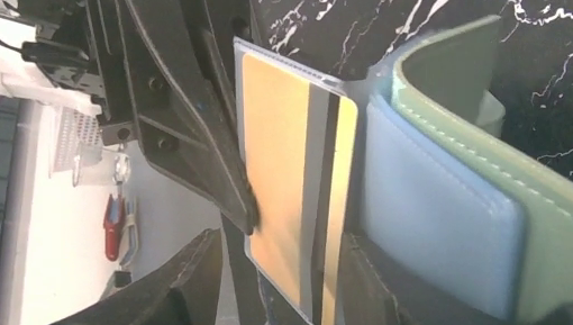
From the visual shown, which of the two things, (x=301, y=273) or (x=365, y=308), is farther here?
(x=301, y=273)

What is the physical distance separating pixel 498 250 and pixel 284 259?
0.09 m

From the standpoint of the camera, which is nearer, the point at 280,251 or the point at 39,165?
the point at 280,251

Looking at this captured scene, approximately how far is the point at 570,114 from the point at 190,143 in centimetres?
17.0

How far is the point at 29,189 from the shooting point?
7.872 ft

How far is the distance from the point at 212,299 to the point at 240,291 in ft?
1.17

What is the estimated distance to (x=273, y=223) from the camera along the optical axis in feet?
0.57

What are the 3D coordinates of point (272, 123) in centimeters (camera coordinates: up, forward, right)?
(1.2, 15.5, -0.4)

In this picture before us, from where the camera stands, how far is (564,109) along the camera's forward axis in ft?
0.73

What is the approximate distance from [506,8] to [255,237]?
0.602ft

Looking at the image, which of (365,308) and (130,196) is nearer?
(365,308)

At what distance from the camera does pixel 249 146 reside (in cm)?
17.1

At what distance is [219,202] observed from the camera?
19.5 centimetres

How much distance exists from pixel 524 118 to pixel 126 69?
7.54 inches

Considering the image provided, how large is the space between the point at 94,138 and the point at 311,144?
1.00m

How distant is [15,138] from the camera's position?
2536 millimetres

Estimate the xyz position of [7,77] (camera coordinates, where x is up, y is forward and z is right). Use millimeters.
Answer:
(70, 398, -229)

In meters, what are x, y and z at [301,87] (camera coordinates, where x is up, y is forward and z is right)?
(0.021, 0.138, 0.004)

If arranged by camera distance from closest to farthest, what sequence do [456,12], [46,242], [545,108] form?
1. [545,108]
2. [456,12]
3. [46,242]

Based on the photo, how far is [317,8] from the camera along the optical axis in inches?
16.81

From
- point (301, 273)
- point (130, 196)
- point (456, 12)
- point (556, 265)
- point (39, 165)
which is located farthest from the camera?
point (39, 165)

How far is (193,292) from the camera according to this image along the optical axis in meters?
0.10

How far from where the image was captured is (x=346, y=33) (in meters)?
0.38
